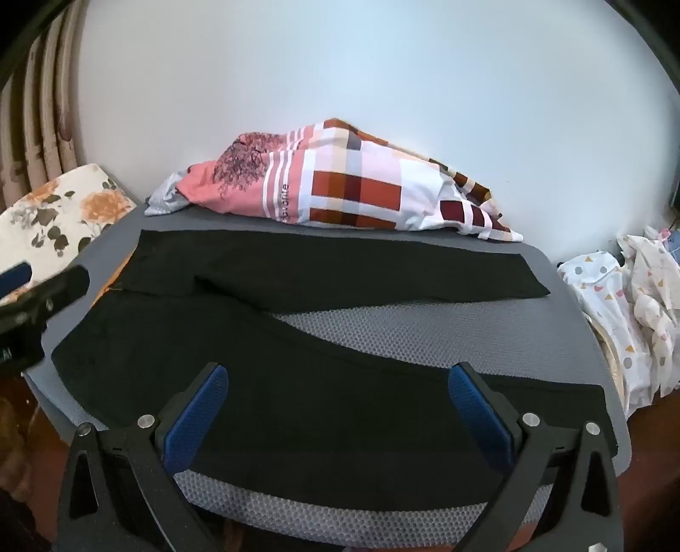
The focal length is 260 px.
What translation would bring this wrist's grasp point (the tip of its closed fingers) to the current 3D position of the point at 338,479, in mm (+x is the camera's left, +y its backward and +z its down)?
(1, -53, 126)

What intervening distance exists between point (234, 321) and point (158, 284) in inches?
6.38

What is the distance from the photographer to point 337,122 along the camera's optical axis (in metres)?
0.487

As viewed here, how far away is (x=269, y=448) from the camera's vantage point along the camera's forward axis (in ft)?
0.652

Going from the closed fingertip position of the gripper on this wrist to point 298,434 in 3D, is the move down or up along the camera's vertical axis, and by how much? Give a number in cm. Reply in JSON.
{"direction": "down", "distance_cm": 9.6}

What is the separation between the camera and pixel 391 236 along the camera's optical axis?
19.21 inches

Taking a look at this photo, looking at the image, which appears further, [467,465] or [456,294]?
[456,294]

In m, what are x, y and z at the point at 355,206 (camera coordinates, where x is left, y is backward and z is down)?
(-0.030, -0.453, -0.148)

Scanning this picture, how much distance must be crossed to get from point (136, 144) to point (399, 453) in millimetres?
959

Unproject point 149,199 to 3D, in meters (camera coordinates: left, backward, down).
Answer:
(0.552, -0.589, -0.263)

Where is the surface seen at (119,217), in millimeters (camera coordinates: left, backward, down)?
(624, -535, -204)

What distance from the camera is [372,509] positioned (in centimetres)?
16.1

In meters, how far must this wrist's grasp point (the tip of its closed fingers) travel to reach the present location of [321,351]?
0.160

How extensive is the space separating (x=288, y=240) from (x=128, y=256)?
337 mm

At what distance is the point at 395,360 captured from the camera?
28.2 centimetres

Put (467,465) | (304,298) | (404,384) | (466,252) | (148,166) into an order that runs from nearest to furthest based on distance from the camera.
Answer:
(467,465), (404,384), (304,298), (466,252), (148,166)

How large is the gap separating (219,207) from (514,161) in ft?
2.349

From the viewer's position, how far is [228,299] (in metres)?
0.334

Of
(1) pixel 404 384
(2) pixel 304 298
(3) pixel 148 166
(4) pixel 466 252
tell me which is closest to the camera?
(1) pixel 404 384

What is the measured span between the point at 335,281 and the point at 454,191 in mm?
359

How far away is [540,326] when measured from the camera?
0.331m

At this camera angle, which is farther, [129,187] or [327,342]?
[129,187]

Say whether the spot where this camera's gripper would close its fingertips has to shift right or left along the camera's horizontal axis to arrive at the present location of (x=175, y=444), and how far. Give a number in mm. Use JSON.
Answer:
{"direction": "left", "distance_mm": 52}

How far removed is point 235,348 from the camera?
0.908ft

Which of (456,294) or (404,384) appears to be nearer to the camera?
(404,384)

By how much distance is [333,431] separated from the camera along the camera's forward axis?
0.218 m

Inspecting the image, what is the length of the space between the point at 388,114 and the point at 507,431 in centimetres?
61.5
